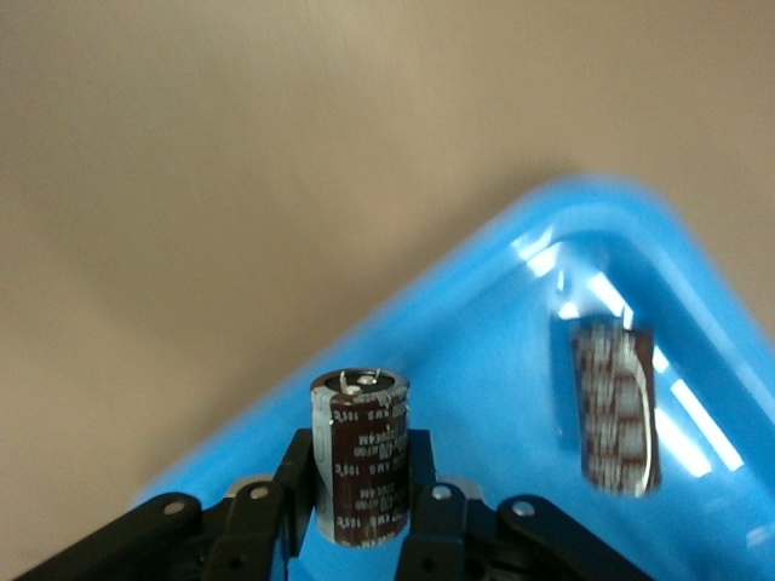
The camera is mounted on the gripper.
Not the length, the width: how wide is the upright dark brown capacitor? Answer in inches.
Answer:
Approx. 1.1 inches
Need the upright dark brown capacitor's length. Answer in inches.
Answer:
Approx. 2.0 inches
